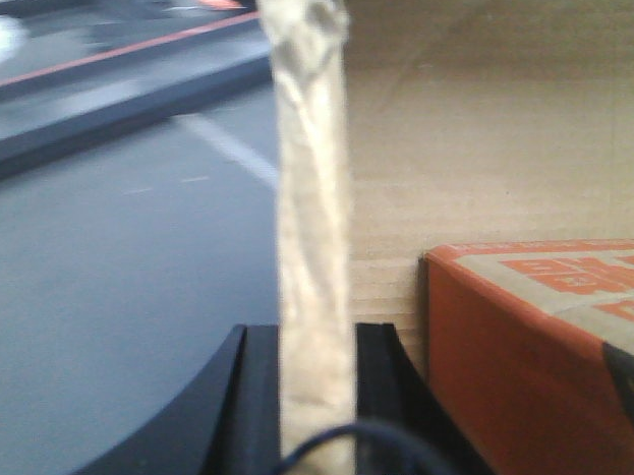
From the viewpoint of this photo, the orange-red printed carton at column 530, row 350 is 14.7 centimetres away.
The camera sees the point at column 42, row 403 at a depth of 49.1 centimetres.
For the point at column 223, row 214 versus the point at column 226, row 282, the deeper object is the point at column 223, row 214.
